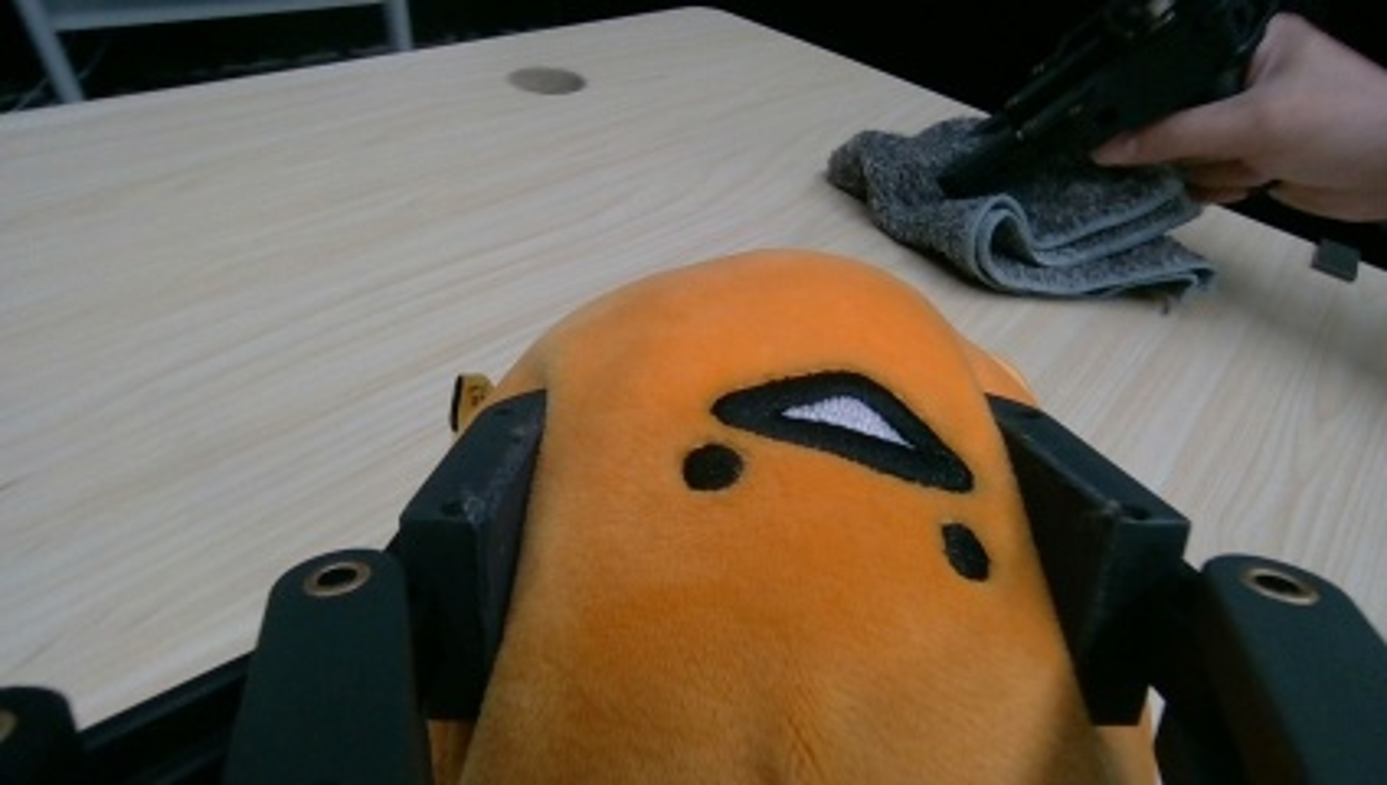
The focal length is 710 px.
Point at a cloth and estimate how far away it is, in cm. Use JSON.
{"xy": [1068, 237], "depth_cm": 33.7}
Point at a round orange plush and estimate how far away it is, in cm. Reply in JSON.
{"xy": [783, 626], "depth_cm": 6.7}
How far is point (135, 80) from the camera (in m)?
1.742
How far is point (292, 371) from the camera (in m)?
0.244
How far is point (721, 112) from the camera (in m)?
0.456
